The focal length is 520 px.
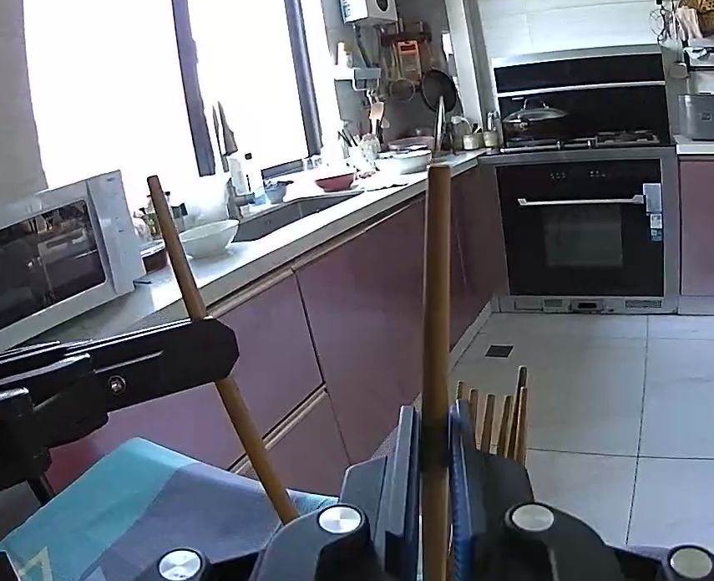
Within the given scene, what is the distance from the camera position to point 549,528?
0.071m

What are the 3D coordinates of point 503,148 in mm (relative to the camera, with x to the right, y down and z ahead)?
(698, -692, 2341)

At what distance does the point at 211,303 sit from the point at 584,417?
1273 mm

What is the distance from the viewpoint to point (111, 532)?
443mm

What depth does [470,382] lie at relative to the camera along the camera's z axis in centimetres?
196.2

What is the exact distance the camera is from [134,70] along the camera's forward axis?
61.40 inches

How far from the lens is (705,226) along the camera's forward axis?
1822 mm

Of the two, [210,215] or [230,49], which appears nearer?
[210,215]

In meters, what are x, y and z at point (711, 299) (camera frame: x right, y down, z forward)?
(1.590, 0.039, 1.913)

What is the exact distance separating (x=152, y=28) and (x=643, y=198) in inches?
82.53

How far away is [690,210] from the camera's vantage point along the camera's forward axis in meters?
1.836

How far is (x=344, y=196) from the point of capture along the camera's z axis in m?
1.751

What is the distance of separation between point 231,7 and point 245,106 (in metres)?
0.456

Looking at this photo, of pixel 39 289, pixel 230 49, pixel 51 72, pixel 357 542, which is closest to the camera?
pixel 357 542

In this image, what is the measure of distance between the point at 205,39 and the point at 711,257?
2337 millimetres

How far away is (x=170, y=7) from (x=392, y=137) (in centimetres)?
130.3

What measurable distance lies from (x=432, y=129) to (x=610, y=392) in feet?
5.480

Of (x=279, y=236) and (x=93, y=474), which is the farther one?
(x=279, y=236)

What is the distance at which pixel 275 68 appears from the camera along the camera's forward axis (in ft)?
7.252

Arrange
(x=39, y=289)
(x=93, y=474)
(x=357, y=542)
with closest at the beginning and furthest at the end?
(x=357, y=542) → (x=93, y=474) → (x=39, y=289)

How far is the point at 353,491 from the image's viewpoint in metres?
0.092

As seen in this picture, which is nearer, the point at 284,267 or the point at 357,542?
the point at 357,542

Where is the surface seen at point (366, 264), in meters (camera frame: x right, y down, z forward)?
(0.026, -0.075, 1.488)
